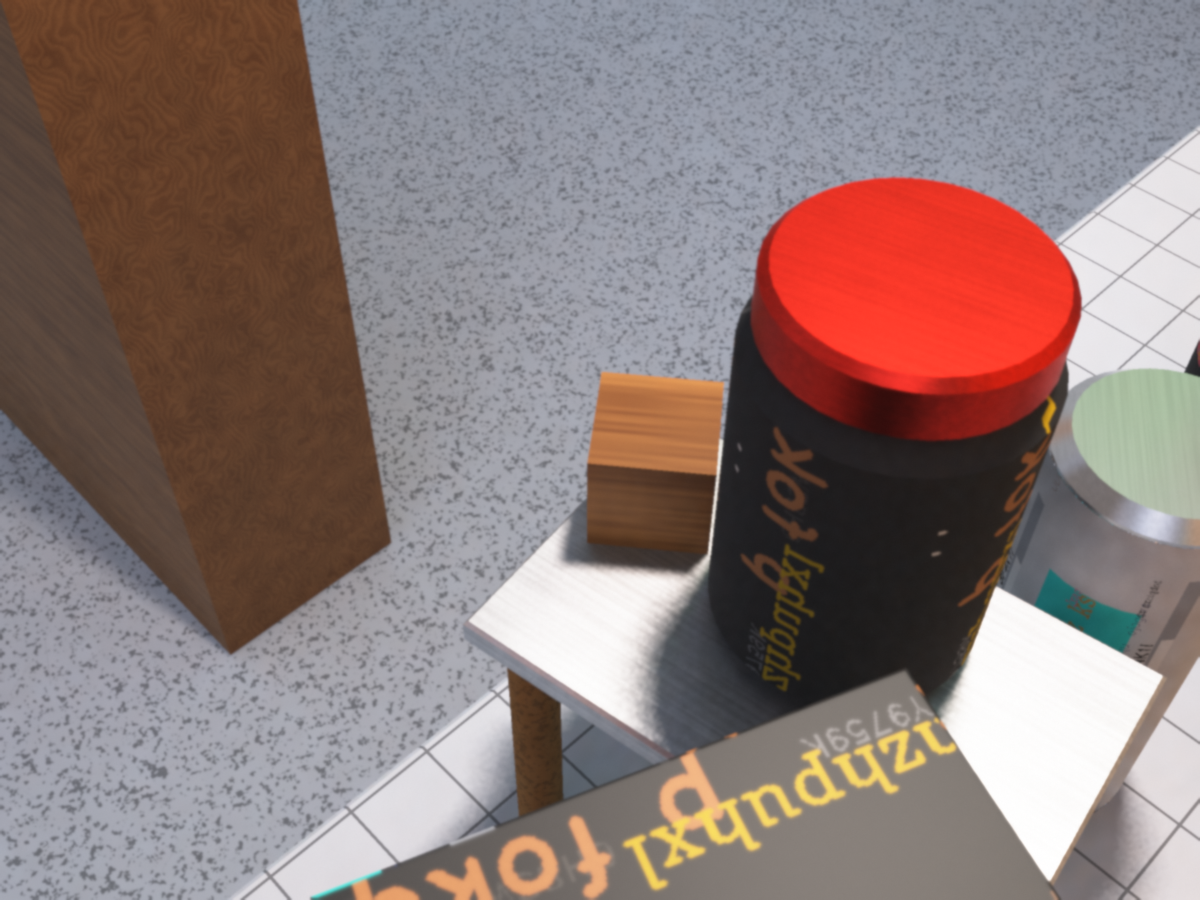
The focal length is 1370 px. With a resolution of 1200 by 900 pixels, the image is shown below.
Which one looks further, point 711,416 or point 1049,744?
point 711,416

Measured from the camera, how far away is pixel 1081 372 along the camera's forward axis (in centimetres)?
50.7

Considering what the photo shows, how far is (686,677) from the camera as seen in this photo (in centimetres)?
30.0

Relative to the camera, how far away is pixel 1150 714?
34.5cm

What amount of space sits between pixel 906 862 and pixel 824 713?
2.4cm

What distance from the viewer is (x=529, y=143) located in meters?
1.86

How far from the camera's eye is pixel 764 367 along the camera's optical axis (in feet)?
0.80

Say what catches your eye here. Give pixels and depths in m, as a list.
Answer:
- jar (884,430): 0.229 m

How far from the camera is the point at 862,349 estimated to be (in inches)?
8.84

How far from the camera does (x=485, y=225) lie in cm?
174.9

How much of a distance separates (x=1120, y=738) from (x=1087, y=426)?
68mm

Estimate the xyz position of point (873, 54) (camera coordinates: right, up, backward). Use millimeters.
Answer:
(401, 580, -2015)

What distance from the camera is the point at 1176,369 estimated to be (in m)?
0.51

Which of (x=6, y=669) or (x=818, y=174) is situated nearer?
(x=6, y=669)

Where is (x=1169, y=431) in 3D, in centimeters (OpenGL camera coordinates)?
(12.7, 0.4, -30.5)

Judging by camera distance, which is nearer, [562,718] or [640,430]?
[640,430]

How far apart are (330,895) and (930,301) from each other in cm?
13.5

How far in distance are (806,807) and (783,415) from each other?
77 millimetres
